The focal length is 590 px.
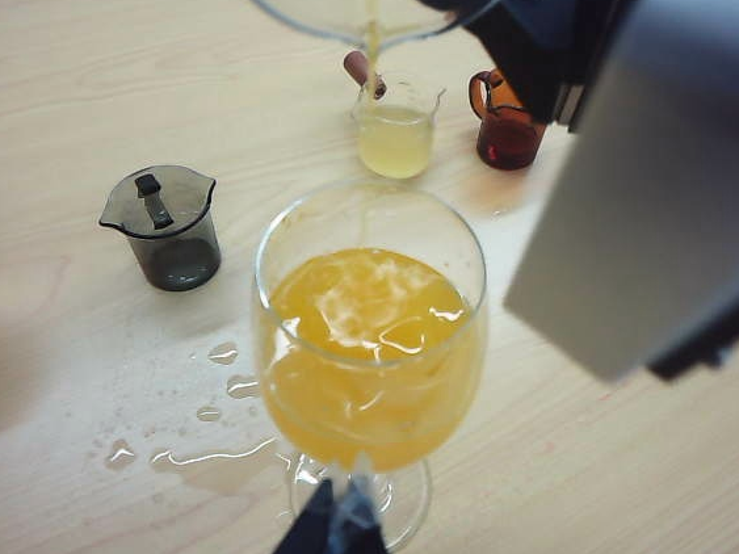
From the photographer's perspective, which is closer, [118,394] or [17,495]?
[17,495]

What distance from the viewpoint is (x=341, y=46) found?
0.56 metres

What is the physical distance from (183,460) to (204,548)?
0.05m

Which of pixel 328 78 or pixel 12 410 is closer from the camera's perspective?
pixel 12 410

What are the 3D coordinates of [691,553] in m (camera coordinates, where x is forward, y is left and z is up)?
(0.310, -0.169, -0.145)

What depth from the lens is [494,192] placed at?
458 mm

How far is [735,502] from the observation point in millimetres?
326

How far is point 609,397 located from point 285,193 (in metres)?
0.27

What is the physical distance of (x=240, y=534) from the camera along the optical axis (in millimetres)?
311

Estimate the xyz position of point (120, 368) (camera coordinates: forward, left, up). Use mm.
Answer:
(363, 148, -54)

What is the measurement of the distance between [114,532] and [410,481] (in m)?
0.15

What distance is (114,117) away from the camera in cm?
49.2

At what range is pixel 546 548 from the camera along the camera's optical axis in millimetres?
310

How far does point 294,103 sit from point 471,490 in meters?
0.34

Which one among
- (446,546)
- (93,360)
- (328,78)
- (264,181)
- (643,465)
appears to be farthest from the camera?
(328,78)

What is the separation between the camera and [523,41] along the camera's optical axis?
0.14 meters

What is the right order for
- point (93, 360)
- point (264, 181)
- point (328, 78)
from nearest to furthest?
point (93, 360), point (264, 181), point (328, 78)

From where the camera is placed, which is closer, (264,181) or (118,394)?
(118,394)

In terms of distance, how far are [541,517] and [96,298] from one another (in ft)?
0.98

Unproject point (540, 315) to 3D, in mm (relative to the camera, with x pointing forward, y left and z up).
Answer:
(94, -27, -6)

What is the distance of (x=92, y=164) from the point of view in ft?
1.51

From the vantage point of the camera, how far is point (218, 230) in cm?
42.7

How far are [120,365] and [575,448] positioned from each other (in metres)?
0.27
